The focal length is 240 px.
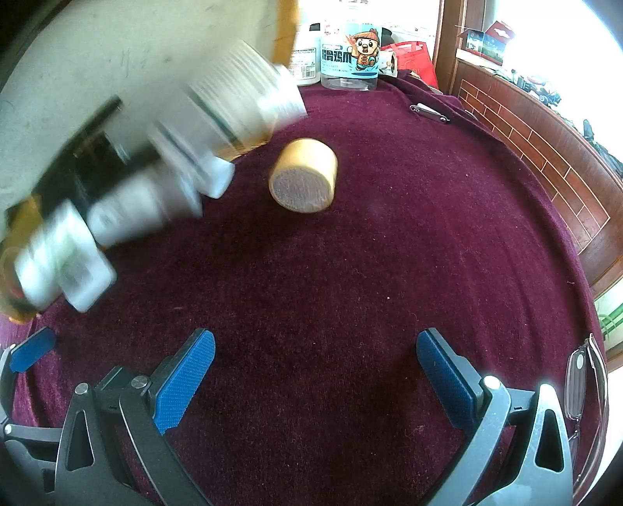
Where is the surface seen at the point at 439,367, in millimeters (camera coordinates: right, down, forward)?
(51, 42, 80)

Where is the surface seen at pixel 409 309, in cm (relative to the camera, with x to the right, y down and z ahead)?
(5.2, 2.5, 12.1)

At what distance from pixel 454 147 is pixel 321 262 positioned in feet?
0.745

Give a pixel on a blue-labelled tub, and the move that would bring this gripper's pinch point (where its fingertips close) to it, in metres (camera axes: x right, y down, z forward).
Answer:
(349,58), offset (0.054, -0.348, 0.134)

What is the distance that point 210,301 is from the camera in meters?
0.125

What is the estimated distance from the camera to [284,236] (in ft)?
0.489

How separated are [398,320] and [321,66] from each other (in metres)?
0.421

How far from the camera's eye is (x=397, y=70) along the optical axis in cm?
36.2

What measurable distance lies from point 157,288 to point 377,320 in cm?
13.4

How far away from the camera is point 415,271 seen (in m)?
0.134

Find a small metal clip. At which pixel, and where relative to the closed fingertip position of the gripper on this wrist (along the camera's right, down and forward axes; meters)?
[428, 113], offset (0.164, -0.250, 0.133)

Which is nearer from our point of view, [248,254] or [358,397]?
[358,397]

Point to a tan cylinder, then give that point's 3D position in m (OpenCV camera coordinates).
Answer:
[304, 175], at (-0.005, -0.049, 0.128)

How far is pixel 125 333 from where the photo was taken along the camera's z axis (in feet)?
0.361

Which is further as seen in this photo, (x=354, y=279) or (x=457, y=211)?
(x=457, y=211)

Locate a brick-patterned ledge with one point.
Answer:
[545,156]

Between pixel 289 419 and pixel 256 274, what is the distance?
3.16 inches

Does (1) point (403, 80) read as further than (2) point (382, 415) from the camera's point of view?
Yes

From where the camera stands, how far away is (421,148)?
0.704 feet

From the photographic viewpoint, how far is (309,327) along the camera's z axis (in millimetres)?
117

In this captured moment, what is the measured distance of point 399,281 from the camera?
131mm
